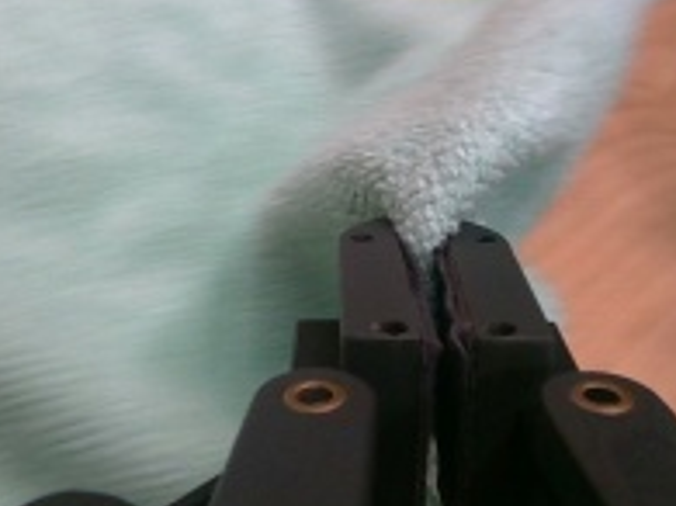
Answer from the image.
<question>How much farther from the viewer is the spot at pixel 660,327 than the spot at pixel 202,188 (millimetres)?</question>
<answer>53</answer>
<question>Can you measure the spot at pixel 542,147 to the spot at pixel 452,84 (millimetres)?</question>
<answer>19</answer>
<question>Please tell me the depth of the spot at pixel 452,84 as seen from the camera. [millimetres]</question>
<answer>133</answer>
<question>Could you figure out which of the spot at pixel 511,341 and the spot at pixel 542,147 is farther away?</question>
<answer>spot at pixel 542,147</answer>
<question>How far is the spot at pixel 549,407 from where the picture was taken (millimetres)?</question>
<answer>73</answer>
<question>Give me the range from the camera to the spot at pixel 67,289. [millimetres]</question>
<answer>149</answer>
